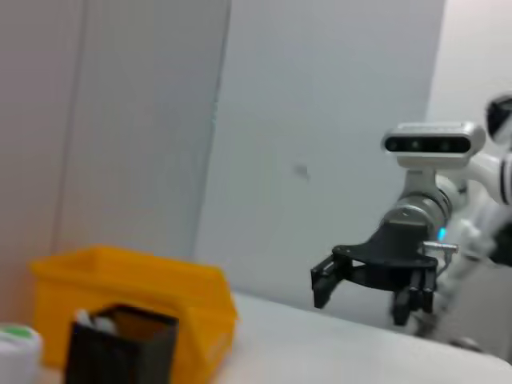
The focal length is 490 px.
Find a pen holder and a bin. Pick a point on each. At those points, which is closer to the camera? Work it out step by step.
Pen holder: pixel (121, 345), depth ≈ 41.3 cm
Bin: pixel (137, 297), depth ≈ 52.5 cm
Comparison: 41.3 < 52.5
Closer to the camera: pen holder
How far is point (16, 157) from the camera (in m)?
0.531
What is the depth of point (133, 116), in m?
0.718
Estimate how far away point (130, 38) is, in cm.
68.1
